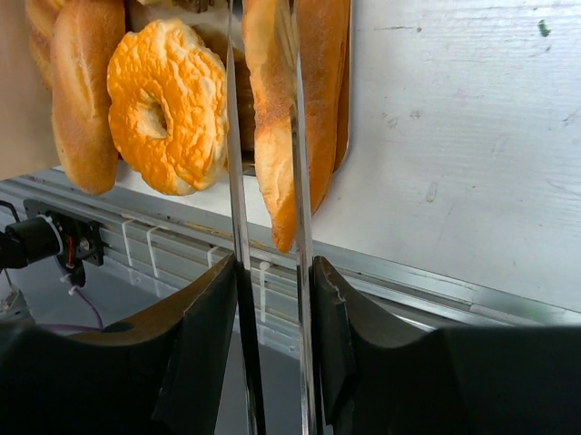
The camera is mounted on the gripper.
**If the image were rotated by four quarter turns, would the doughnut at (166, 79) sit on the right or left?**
Left.

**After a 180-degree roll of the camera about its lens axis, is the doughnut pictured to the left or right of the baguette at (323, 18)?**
Right.

